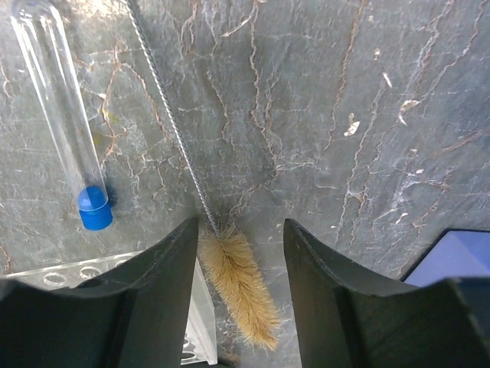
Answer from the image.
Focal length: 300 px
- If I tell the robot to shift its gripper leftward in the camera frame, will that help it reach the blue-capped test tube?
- Yes
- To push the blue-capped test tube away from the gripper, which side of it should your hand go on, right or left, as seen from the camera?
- Right
